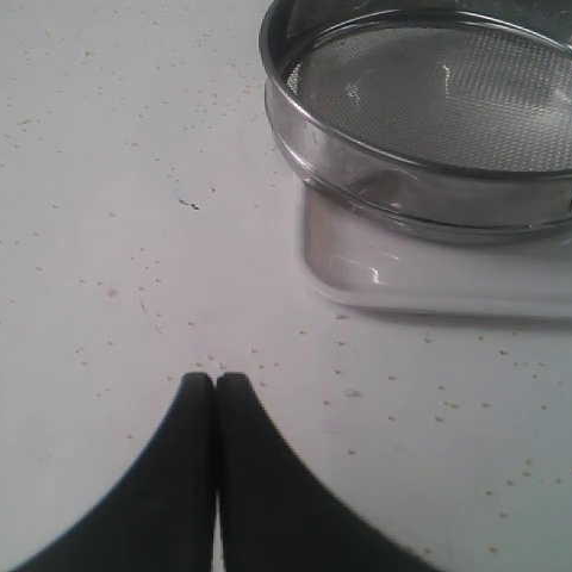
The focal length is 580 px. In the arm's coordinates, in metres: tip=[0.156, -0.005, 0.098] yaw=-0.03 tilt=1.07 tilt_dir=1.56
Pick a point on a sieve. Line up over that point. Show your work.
Sieve: pixel (436, 113)
Where the gripper would land: (225, 563)
Error right in the image ≈ 0.123 m
Error up in the image ≈ 0.223 m
Image right, in the arm's axes = (cos(yaw), sin(yaw)) = (cos(-0.03), sin(-0.03)) = (1.000, -0.030)
Image up, in the arm's axes = (-sin(yaw), cos(yaw)) = (0.030, 1.000)
Move = error right × image right + error up × image up = 0.123 × (1.000, -0.030) + 0.223 × (0.030, 1.000) = (0.130, 0.219) m
Target = tip + move = (0.156, -0.005) + (0.130, 0.219) = (0.286, 0.214) m
Distance to move = √(0.130² + 0.219²) = 0.255 m
Lined up already (within 0.02 m)? 0.255 ≥ 0.02, so no
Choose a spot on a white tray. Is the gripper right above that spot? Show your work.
White tray: pixel (362, 265)
Where the gripper would land: (225, 563)
Error right in the image ≈ 0.069 m
Error up in the image ≈ 0.128 m
Image right, in the arm's axes = (cos(yaw), sin(yaw)) = (cos(-0.03), sin(-0.03)) = (1.000, -0.030)
Image up, in the arm's axes = (-sin(yaw), cos(yaw)) = (0.030, 1.000)
Move = error right × image right + error up × image up = 0.069 × (1.000, -0.030) + 0.128 × (0.030, 1.000) = (0.073, 0.126) m
Target = tip + move = (0.156, -0.005) + (0.073, 0.126) = (0.229, 0.121) m
Distance to move = √(0.073² + 0.126²) = 0.146 m
Lined up (within 0.02 m)? 0.146 ≥ 0.02, so no
